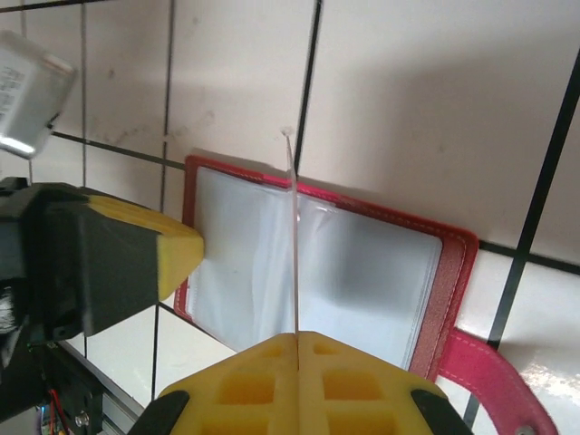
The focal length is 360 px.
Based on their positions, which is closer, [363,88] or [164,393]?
[164,393]

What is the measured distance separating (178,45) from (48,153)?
0.19 meters

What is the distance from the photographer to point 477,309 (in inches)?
5.40

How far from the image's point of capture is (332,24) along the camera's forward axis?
0.15m

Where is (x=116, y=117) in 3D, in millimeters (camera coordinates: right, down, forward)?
(-123, -74, 251)

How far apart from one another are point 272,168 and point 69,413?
1.111 ft

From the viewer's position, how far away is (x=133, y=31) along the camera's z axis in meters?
0.23

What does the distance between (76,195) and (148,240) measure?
0.04 m

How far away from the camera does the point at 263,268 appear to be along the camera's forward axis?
0.603 ft

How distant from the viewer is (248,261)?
188 mm

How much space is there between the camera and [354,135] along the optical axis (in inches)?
6.11

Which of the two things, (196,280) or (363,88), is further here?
(196,280)

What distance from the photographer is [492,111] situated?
0.412 ft

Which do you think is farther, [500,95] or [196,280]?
[196,280]

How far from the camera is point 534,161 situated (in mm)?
121

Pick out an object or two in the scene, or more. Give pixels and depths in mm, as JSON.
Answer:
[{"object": "edge-on credit card", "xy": [294, 245], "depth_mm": 171}]

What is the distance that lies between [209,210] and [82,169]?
0.15 metres

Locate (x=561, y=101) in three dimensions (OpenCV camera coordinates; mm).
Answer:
(88, -39, 115)
